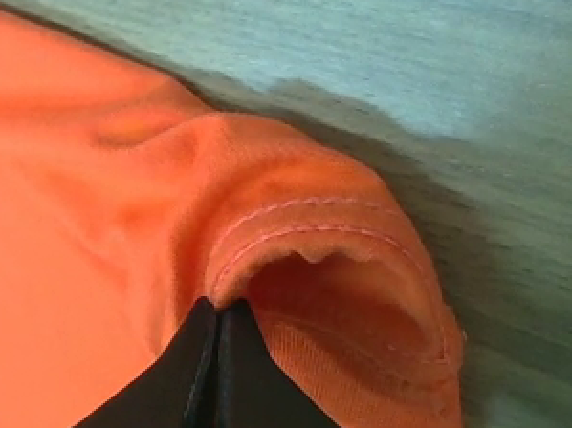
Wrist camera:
### Range to the spot at pixel [391, 29] (cm)? No need to be exact.
about 13 cm

### The spot at pixel [20, 100] or the spot at pixel [282, 299]: which one is farther away from the camera?
the spot at pixel [20, 100]

### Based on this photo, what's the distance between the spot at pixel [391, 29] and the spot at pixel [46, 109] (cm)? No need to be exact.
about 9 cm

### Has the spot at pixel [525, 0] got more than 5.8 cm of space between it and the camera? Reply YES or NO.
YES

### how far away is the spot at pixel [469, 35] from the camera in this shot
Measure in cm. No need to be exact.
about 12 cm

